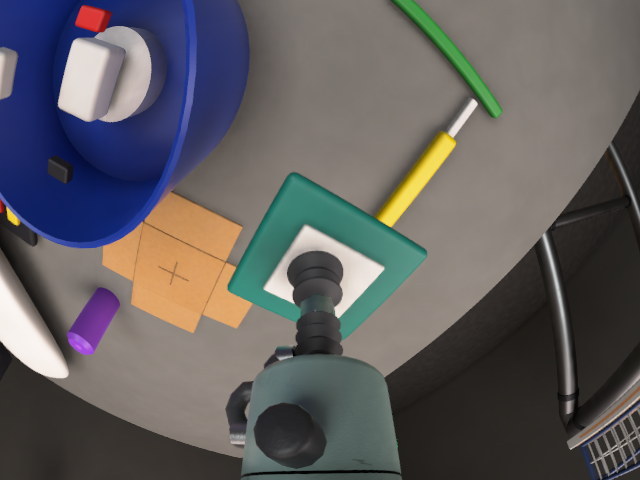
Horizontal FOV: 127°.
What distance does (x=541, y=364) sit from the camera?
4.325 feet

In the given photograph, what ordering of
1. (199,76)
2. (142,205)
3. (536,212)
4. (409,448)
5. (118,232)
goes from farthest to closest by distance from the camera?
1. (409,448)
2. (536,212)
3. (142,205)
4. (118,232)
5. (199,76)

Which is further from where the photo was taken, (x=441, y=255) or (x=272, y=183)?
(x=441, y=255)

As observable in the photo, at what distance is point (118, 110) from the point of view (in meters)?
0.17

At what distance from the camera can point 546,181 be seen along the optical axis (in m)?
0.25

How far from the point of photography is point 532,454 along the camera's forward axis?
1028 millimetres

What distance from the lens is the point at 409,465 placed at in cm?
175.7

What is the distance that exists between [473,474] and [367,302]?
216.1cm

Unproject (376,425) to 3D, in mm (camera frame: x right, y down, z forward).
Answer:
(13, 42, 55)

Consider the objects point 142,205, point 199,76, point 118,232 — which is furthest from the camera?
point 142,205

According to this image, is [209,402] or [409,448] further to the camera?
[409,448]

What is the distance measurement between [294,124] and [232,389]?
0.46 metres

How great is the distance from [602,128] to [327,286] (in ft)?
1.23

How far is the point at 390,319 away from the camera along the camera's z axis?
0.35 m

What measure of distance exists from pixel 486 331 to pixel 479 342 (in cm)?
11.8

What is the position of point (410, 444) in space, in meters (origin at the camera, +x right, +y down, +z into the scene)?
(0.750, 1.696, 1.886)

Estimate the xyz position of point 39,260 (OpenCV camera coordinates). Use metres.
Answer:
(-0.435, 0.032, 0.295)

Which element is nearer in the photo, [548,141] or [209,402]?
[548,141]

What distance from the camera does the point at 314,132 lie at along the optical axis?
8.85 inches

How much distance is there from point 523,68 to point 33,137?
0.46 metres

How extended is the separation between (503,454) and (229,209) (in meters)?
2.08

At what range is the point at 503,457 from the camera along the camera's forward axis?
3.873 feet

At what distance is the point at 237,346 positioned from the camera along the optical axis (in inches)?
15.00
